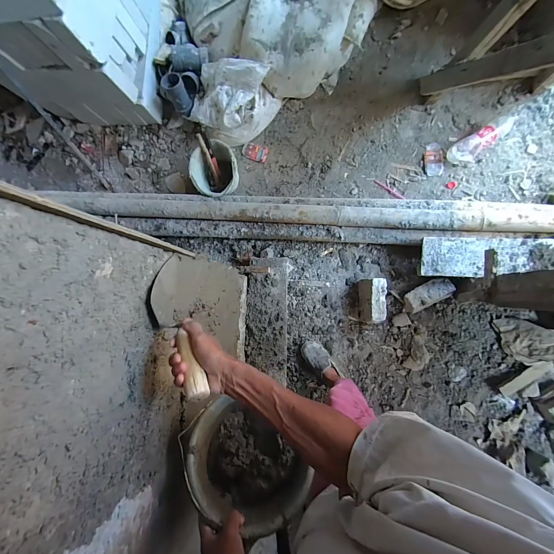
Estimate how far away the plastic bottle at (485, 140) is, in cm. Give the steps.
Edges: (446, 159), (517, 118)
Real size ≈ 37.4 cm
Size in pixels = √((517 - 446)² + (159 - 118)²) = 82 px
Focal length ≈ 270 px
Depth = focal length × real size / size in pixels = 270 × 37.4 / 82 = 123.1 cm
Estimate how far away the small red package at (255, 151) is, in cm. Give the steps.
Edges: (242, 148), (267, 156)
Real size ≈ 13.7 cm
Size in pixels = √((267 - 242)² + (156 - 148)²) = 26 px
Depth = focal length × real size / size in pixels = 270 × 13.7 / 26 = 142.3 cm
